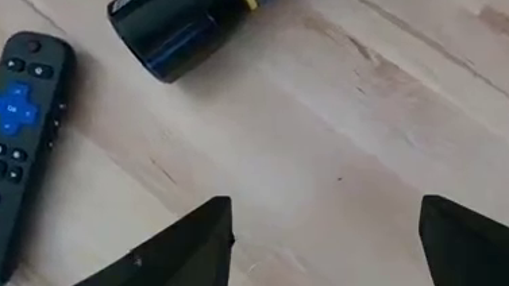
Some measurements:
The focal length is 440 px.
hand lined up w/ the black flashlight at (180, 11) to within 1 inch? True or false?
false
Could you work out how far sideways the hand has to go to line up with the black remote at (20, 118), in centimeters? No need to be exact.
15 centimeters to the left, more or less.
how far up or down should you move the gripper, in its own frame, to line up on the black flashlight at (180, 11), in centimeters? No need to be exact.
It's 4 centimeters up.
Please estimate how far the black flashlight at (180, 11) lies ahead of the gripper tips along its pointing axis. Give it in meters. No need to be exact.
I'd say 0.11 meters.
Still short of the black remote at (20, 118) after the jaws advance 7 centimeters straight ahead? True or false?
true
